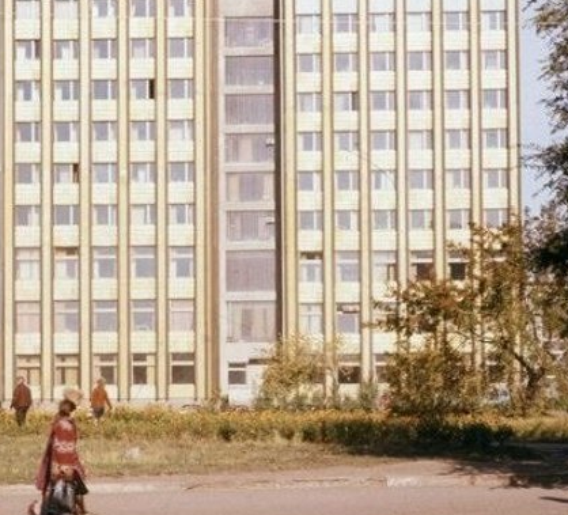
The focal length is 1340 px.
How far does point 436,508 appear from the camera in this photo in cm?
1909

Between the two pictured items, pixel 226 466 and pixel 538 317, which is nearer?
pixel 226 466

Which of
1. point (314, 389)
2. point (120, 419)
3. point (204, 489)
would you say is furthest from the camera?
point (314, 389)

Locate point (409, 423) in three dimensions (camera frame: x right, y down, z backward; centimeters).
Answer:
(319, 421, -3418)

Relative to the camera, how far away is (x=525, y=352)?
45644 mm

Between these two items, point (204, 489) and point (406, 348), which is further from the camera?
point (406, 348)

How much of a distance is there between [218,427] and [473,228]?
44.2ft

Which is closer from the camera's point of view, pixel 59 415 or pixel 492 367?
pixel 59 415

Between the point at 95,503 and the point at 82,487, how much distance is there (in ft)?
10.7

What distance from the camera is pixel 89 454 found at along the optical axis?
99.5 ft

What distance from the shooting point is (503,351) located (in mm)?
45010

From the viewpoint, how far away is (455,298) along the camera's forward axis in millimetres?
43983

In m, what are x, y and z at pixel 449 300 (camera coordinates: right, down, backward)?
(5.30, 1.41, -43.50)

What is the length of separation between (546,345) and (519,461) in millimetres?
17027

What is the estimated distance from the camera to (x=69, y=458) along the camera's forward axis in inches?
702

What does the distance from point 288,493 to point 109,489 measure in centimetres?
331

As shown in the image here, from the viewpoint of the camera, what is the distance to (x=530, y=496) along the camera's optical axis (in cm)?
2064

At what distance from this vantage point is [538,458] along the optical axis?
29155 mm

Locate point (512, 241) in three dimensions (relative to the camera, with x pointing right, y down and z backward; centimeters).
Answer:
(759, -53, -4509)

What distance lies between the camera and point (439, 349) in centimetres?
4204

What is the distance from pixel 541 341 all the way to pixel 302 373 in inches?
1130

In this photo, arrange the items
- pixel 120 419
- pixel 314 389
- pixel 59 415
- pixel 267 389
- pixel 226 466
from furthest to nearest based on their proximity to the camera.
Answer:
1. pixel 314 389
2. pixel 267 389
3. pixel 120 419
4. pixel 226 466
5. pixel 59 415

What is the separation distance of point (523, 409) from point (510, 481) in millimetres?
23340
